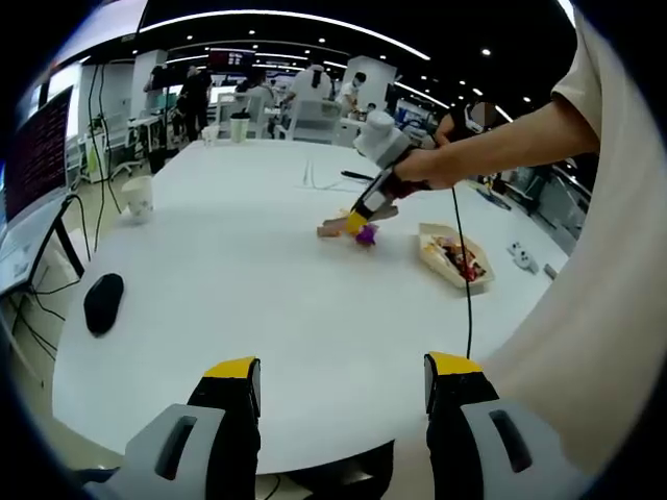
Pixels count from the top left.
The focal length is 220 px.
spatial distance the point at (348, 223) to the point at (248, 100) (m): 2.01
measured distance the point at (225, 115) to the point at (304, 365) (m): 2.19
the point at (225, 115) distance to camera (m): 1.56
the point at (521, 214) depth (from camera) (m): 1.30
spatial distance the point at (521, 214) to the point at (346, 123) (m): 2.34
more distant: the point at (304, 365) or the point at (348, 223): point at (348, 223)
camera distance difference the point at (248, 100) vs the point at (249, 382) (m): 1.48
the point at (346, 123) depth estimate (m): 2.57
